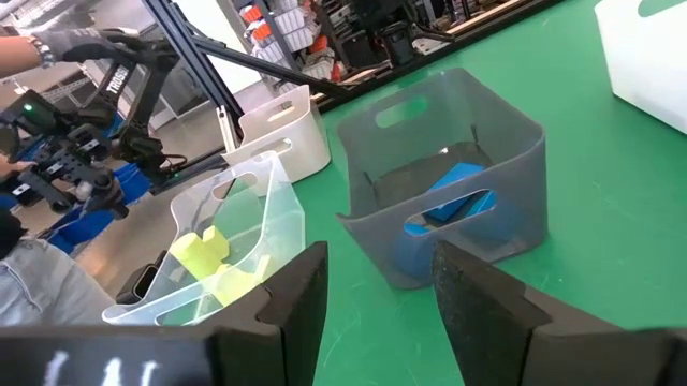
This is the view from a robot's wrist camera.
In the end effector's own frame, reaching the white bin located at [642, 39] takes a move of twenty-one centimetres to the right, seven centimetres up and nineteen centimetres forward.
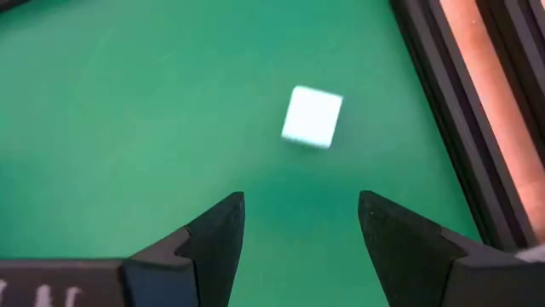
In the end effector's own frame, reaching the block takes a move of two centimetres to the right, two centimetres up and eight centimetres forward.
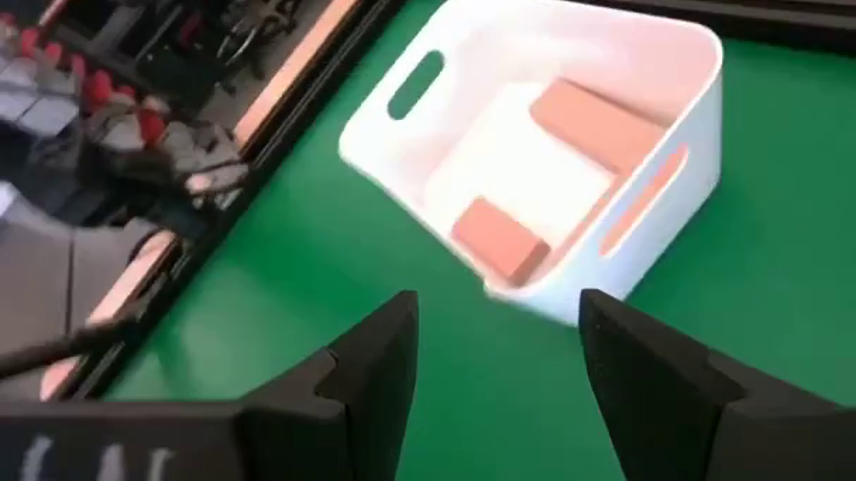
In the end effector's own frame, reaching the white bin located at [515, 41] takes a move of three centimetres to the right, seven centimetres up and twenty-four centimetres forward.
